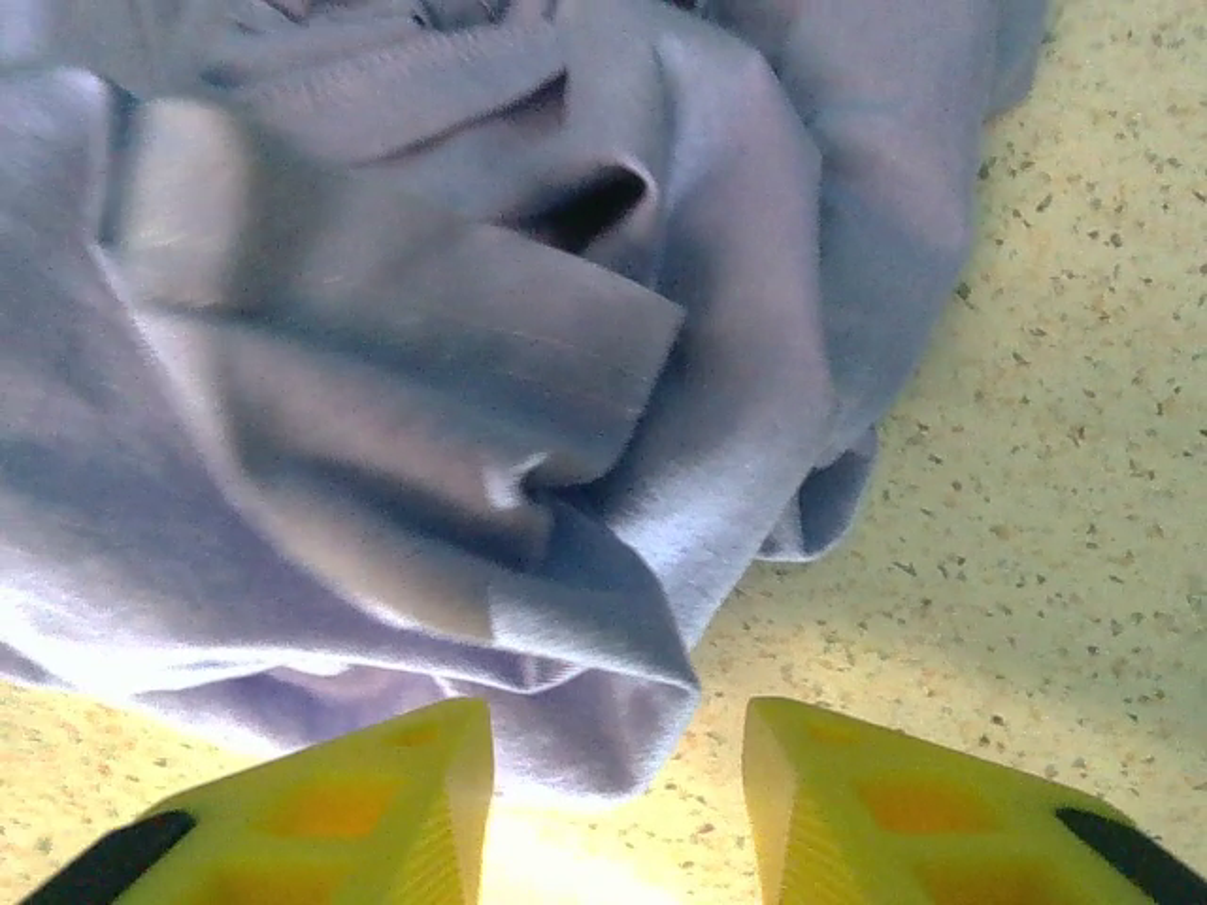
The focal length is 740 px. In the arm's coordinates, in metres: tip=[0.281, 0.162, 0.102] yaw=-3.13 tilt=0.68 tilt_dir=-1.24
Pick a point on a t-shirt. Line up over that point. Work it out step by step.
T-shirt: at (604, 643)
Spot straight below the gripper: (660, 701)
Offset right in the image ≈ -0.004 m
Offset up in the image ≈ 0.010 m
Image right, in the arm's axes = (cos(yaw), sin(yaw)) = (cos(-3.13), sin(-3.13)) = (-1.000, -0.012)
Image up, in the arm's axes = (-sin(yaw), cos(yaw)) = (0.012, -1.000)
Move = offset right × image right + offset up × image up = -0.004 × (-1.000, -0.012) + 0.010 × (0.012, -1.000) = (0.004, -0.010) m
Target = tip + move = (0.281, 0.162) + (0.004, -0.010) = (0.285, 0.152) m
Distance to move = √(0.004² + (-0.010)²) = 0.011 m
Lined up before moving (within 0.02 m)? 0.011 < 0.02, so yes
